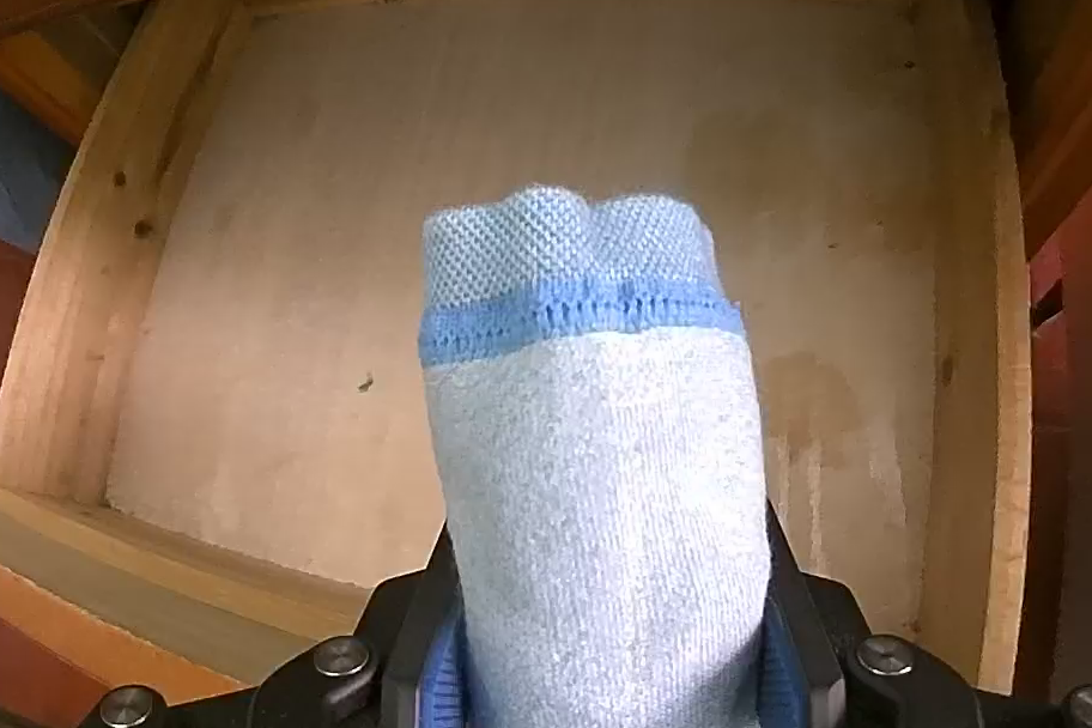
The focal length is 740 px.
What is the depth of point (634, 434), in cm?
8.7
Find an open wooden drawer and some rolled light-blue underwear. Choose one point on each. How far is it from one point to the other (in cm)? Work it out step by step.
Open wooden drawer: pixel (325, 284), depth ≈ 30.5 cm
Rolled light-blue underwear: pixel (599, 510), depth ≈ 8.5 cm
Difference in the image plane ≈ 13.2 cm
Depth difference = 30.5 - 8.5 = 22.0 cm
Straight-line distance = √(difference in the image plane² + depth difference²) = √(13.2² + 22.0²) = 25.7 cm
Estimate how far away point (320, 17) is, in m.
0.354
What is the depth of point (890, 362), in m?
0.266
